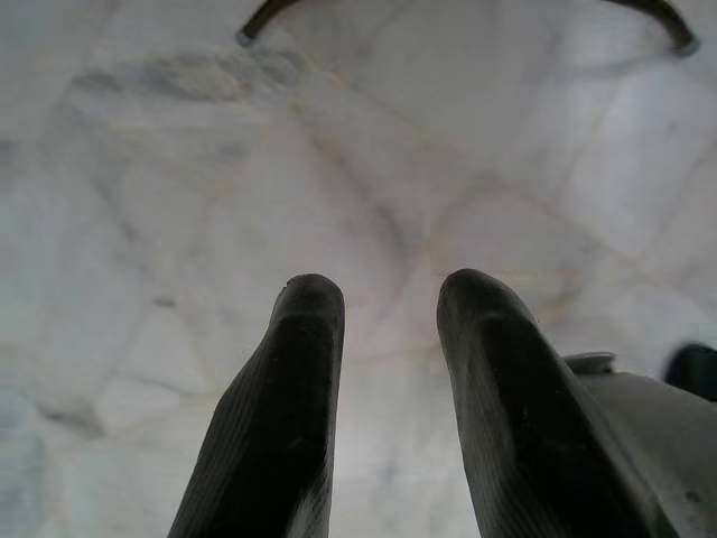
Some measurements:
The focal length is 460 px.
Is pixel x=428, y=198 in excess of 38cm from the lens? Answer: Yes
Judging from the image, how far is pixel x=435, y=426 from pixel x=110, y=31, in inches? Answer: Approximately 34.0in
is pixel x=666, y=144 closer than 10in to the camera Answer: No
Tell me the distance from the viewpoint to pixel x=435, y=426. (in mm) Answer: Approximately 644mm
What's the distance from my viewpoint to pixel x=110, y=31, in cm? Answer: Approximately 80.6cm
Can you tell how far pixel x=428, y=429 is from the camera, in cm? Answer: Approximately 64.4cm
